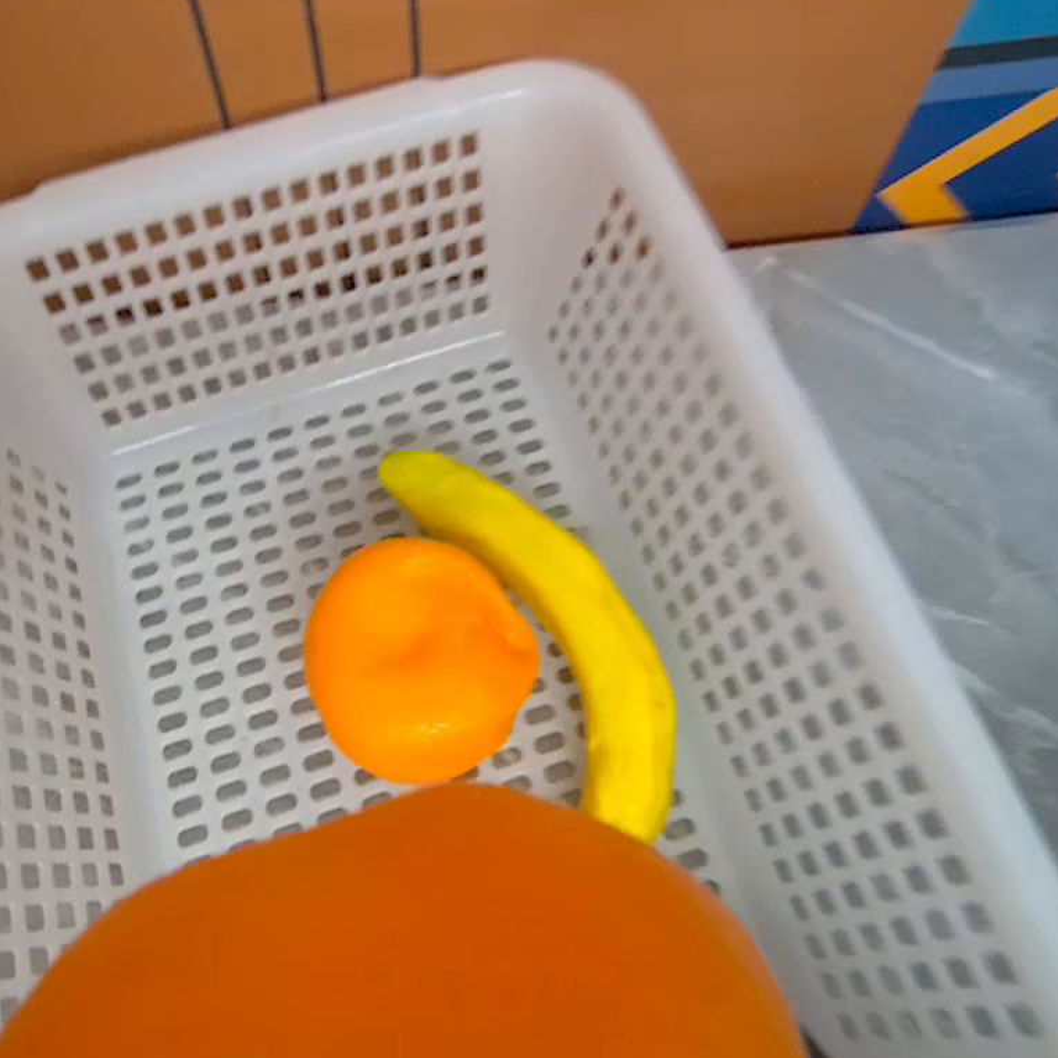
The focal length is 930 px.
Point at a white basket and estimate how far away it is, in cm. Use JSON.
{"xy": [152, 357], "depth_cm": 35.9}
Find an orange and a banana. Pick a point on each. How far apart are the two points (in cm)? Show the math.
Orange: at (420, 641), depth ≈ 29.1 cm
Banana: at (448, 497), depth ≈ 33.9 cm
Difference across the image ≈ 4.2 cm
Depth difference = 33.9 − 29.1 = 4.8 cm
Distance = √(difference across the image² + depth difference²) = √(4.2² + 4.8²) = 6.4 cm
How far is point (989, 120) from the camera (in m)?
0.394
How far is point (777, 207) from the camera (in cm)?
42.8
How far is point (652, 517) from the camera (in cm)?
33.3
